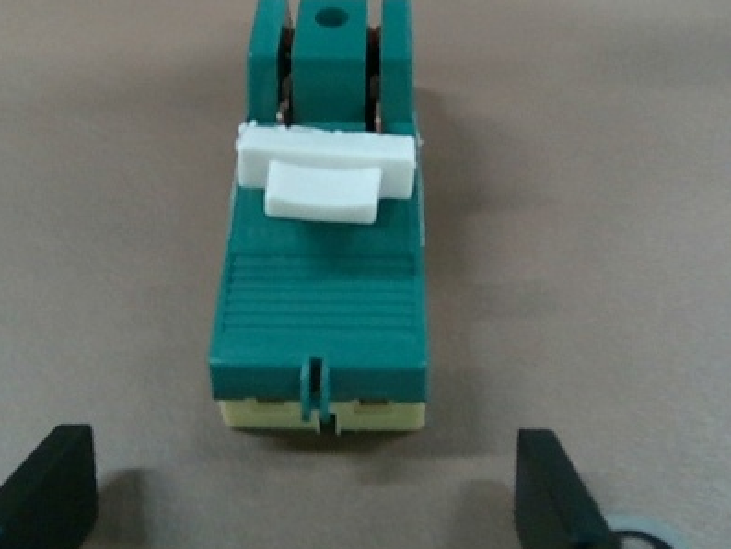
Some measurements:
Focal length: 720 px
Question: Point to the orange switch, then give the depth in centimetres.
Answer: Not visible

